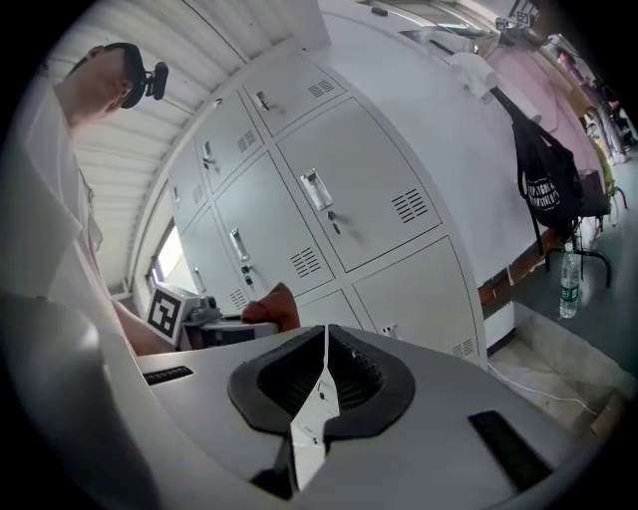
Q: Please report the distance between the lens and the surface at column 203, row 345. In inches, please. A rough figure will do.
A: The depth is 6 inches.
Q: How far away does the surface at column 336, row 145 sit from the point where this was shot (inches)? A rough figure will do.
A: Looks like 13 inches.
Q: What's the camera's distance to the surface at column 358, row 312 (inches)? A rough figure will do.
A: Maybe 14 inches.
Q: Find the depth of the surface at column 261, row 304. In inches, please. A rough figure will do.
A: About 7 inches from the camera.
Q: Which has the lower depth value, the surface at column 451, row 294 or the surface at column 391, row 344?
A: The surface at column 391, row 344 sits closer.
Q: Camera-to-surface at column 272, row 260 range (inches)? A rough figure will do.
A: I'd say 16 inches.
